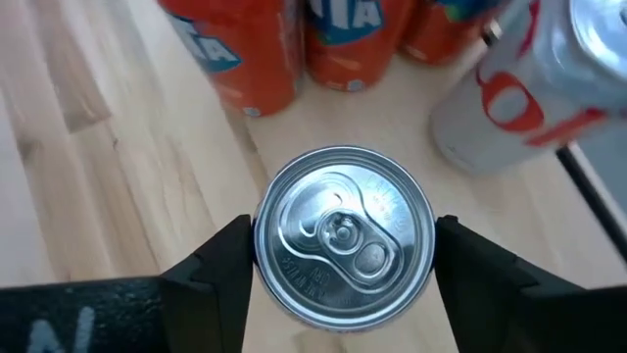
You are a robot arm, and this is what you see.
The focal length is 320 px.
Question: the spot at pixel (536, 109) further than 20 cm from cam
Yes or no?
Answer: no

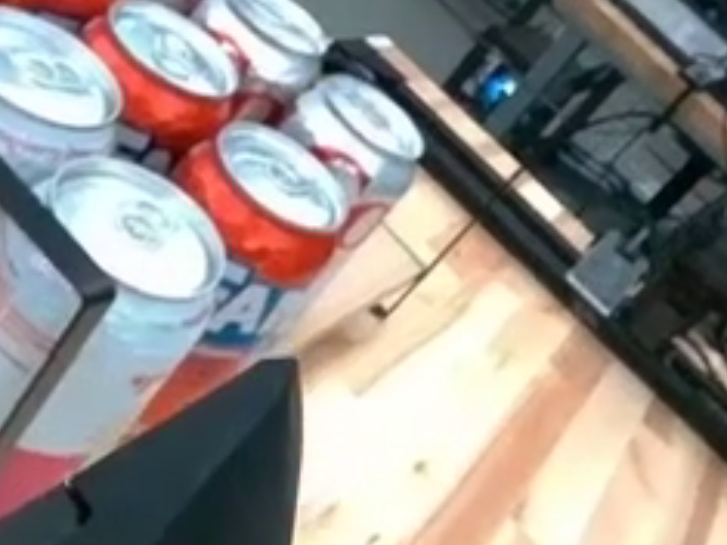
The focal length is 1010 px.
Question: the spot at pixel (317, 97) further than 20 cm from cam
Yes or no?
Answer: yes

